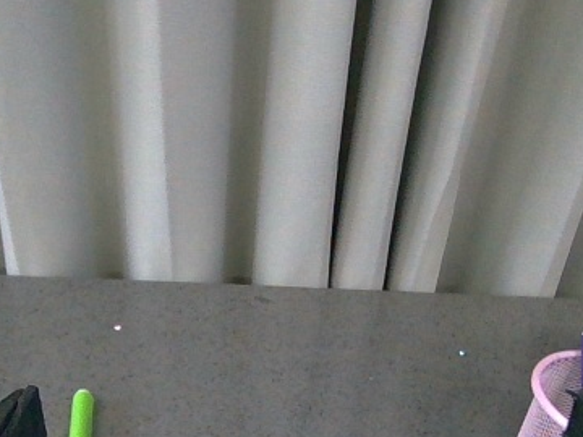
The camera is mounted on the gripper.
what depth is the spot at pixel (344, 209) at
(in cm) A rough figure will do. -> approximately 64 cm
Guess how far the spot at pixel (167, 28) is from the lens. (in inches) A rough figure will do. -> approximately 21 in
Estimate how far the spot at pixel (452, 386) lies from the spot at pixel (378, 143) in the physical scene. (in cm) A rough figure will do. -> approximately 22 cm
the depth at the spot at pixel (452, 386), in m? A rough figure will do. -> approximately 0.54 m
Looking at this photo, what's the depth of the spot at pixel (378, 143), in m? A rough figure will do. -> approximately 0.60 m
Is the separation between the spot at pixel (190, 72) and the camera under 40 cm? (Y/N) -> N
